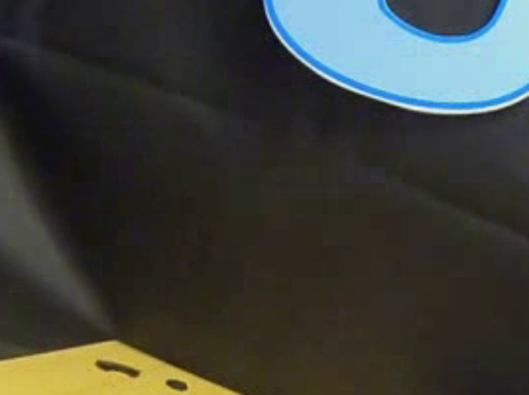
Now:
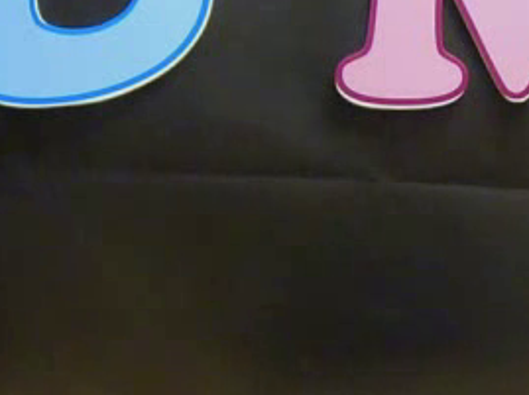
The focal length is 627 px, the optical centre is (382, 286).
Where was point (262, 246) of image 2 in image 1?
[505, 302]
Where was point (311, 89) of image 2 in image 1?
out of view
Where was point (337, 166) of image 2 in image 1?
out of view
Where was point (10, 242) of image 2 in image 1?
[256, 205]
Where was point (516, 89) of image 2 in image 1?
out of view
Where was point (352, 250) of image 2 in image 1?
out of view
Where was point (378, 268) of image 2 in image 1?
out of view
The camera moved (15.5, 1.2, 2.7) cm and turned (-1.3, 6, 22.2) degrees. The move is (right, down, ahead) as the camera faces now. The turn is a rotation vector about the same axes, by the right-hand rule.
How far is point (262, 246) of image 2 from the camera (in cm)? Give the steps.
In image 1: (505, 302)
Lens distortion: too large to triangulate
Estimated depth ≈ 54.4 cm
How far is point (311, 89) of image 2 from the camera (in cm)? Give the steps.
In image 1: out of view, so can't triangulate
Estimated depth ≈ 51.7 cm
